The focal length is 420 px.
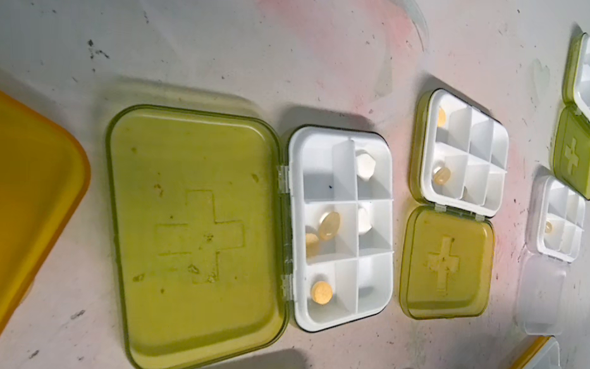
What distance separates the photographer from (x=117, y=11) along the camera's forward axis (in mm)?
185

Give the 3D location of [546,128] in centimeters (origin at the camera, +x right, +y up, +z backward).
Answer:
(23.9, 5.1, -37.0)

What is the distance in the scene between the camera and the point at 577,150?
39.6 cm

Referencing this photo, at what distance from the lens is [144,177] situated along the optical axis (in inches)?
7.32

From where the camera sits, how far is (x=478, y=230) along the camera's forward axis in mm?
298

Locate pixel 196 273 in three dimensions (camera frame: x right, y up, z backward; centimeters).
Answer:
(-4.0, -3.7, -19.5)

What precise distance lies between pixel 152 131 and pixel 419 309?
0.613ft

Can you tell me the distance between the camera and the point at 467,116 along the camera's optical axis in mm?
273

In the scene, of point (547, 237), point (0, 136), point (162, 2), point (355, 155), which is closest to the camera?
point (0, 136)

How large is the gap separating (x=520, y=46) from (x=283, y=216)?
0.872 ft

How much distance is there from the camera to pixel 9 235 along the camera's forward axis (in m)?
0.165

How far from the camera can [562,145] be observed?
1.240 ft

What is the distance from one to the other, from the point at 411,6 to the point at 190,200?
0.176 meters

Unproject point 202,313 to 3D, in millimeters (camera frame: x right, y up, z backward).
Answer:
(-38, -54, -196)

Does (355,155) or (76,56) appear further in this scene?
(355,155)

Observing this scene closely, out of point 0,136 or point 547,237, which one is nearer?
point 0,136

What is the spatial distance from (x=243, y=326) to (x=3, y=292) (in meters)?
0.085

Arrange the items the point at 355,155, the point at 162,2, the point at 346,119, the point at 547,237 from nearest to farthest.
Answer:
the point at 162,2 < the point at 355,155 < the point at 346,119 < the point at 547,237

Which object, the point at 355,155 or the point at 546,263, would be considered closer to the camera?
the point at 355,155

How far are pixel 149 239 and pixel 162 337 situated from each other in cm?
3.8

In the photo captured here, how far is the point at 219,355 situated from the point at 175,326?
24mm

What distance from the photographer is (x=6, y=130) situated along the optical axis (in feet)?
0.545

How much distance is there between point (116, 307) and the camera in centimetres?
18.1
